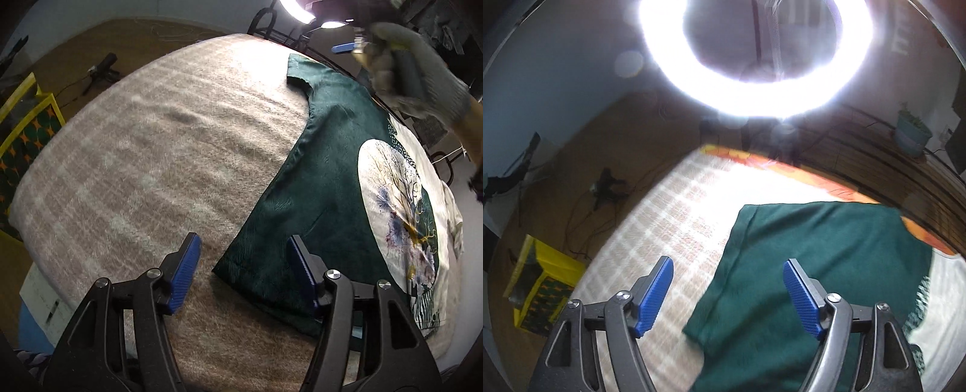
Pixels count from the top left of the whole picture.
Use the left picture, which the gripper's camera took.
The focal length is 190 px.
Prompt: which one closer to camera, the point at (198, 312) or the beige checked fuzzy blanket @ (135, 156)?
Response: point at (198, 312)

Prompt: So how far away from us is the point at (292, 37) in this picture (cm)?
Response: 73.0

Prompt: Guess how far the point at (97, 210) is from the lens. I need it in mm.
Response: 109

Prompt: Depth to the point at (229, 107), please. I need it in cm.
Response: 19.0

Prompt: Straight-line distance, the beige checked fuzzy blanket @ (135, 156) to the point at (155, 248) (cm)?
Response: 8.0

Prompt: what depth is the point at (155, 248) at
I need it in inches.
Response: 4.3

